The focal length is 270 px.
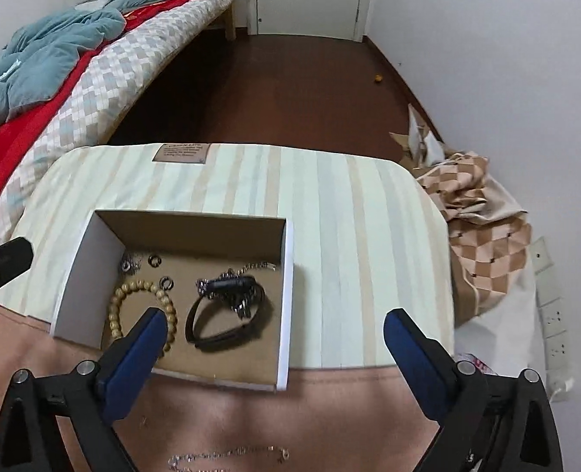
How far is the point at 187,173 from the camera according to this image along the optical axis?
1.005 feet

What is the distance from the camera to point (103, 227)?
205 mm

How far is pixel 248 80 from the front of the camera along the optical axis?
4.159ft

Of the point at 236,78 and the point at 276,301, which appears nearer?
the point at 276,301

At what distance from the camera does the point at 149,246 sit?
0.794 ft

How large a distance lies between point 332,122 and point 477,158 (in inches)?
27.25

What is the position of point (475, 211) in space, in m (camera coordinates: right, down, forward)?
(0.464, -0.060, 0.549)

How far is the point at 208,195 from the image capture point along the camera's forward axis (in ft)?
0.956

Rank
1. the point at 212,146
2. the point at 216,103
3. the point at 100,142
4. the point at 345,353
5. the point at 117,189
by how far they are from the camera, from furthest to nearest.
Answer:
the point at 216,103, the point at 100,142, the point at 212,146, the point at 117,189, the point at 345,353

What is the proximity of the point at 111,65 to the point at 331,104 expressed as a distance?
0.989 m

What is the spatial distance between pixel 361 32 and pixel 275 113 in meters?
1.434

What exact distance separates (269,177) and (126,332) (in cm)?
23.0

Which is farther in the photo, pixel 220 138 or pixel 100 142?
pixel 220 138

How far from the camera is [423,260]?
0.263 metres

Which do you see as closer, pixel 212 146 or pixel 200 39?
pixel 212 146

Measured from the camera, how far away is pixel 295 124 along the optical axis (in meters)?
1.077

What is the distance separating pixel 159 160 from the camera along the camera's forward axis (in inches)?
12.34

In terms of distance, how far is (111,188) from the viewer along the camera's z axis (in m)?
0.289

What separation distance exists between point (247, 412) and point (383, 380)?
12.1 centimetres

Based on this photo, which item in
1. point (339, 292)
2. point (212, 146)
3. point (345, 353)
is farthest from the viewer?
point (212, 146)

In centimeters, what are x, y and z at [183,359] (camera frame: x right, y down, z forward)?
(-9.2, 10.8, 20.2)

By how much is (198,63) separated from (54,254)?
163.7cm

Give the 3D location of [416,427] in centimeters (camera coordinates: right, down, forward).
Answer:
(11.9, 17.6, 18.0)
